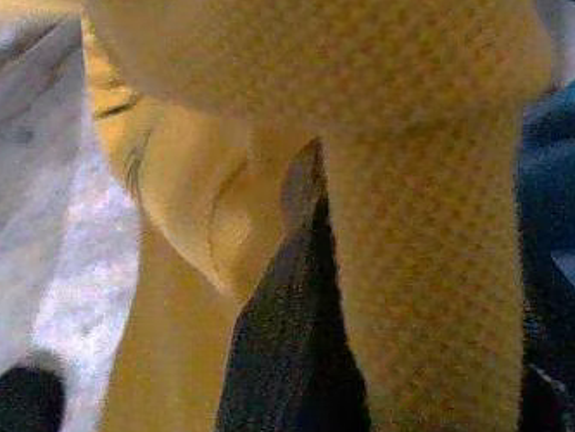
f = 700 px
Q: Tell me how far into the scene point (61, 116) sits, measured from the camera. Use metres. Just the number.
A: 0.660
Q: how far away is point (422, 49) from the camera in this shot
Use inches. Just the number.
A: 2.1
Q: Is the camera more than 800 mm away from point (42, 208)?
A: no
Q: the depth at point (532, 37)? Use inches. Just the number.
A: 2.2
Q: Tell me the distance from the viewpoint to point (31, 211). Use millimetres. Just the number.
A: 649
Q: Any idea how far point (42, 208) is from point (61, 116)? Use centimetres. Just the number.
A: 8.6
